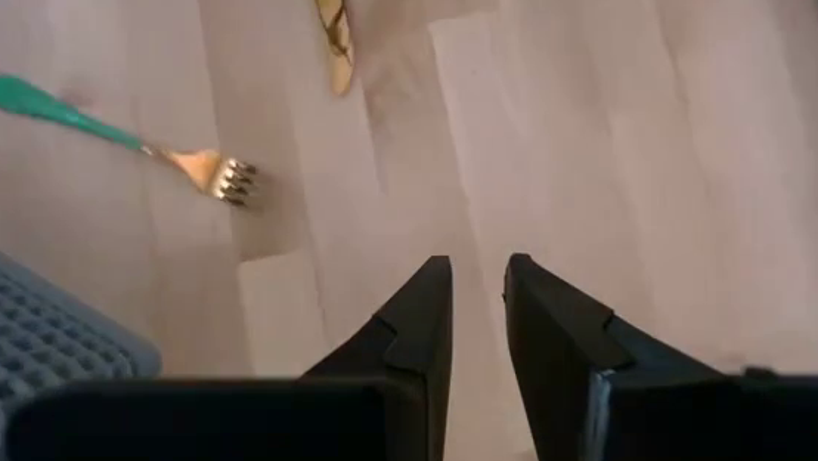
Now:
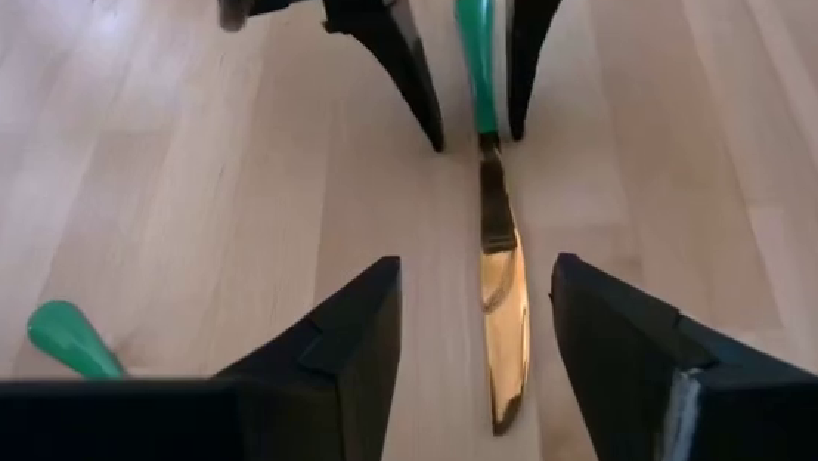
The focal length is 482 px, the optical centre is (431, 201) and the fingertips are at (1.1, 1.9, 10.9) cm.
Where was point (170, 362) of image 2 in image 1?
[108, 97]
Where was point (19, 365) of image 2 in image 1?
out of view
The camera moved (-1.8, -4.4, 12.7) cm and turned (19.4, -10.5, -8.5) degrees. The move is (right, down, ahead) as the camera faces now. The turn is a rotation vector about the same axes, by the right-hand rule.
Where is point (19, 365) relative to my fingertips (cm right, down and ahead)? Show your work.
Match in image 1: out of view, so can't triangulate
Depth by eye ≈ 21.6 cm
Right of the camera = (x - centre x) × depth / focal length = (19 - 431) × 21.6 / 482 = -18.5 cm
Down from the camera = (y - centre y) × depth / focal length = (365 - 201) × 21.6 / 482 = 7.3 cm
From the fingertips = (right, down, depth) - fingertips = (-18.5, 7.3, 21.6) - (1.1, 1.9, 10.9) = (-19.6, 5.4, 10.7) cm
Between the fingers? no
